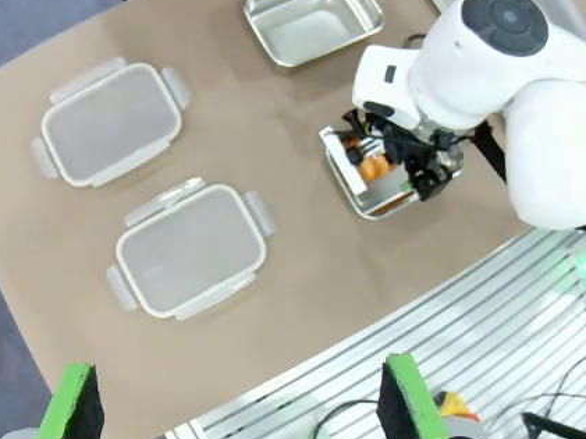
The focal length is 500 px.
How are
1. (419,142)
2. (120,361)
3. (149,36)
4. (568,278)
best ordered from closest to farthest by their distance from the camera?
(419,142) < (120,361) < (149,36) < (568,278)

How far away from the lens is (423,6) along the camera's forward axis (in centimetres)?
77.1

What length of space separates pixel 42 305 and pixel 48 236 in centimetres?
9.9

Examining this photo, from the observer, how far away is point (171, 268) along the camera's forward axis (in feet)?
2.200

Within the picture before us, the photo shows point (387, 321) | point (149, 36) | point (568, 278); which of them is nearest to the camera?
point (149, 36)

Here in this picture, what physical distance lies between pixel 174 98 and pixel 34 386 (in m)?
1.288

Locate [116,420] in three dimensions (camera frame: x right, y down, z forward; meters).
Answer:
(-0.243, 0.281, 0.637)

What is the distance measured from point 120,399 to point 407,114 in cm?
52.1

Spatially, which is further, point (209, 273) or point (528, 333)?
point (528, 333)

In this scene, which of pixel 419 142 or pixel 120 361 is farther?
pixel 120 361

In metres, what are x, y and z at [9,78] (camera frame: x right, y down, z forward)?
(-0.427, -0.219, 0.663)

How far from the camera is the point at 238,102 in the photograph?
70.8 centimetres

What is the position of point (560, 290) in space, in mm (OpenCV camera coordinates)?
(535, 136, 905)

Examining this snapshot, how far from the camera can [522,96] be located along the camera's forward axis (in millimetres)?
376

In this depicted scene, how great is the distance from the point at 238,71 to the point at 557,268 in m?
0.705

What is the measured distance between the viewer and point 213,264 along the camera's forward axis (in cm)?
68.0

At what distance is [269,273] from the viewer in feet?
2.263

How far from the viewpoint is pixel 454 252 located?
731mm

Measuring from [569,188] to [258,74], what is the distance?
18.95 inches

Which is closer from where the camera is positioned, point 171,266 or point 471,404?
point 171,266

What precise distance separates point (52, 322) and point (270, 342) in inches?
12.15

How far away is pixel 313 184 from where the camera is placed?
2.332 feet

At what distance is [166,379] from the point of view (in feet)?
2.145
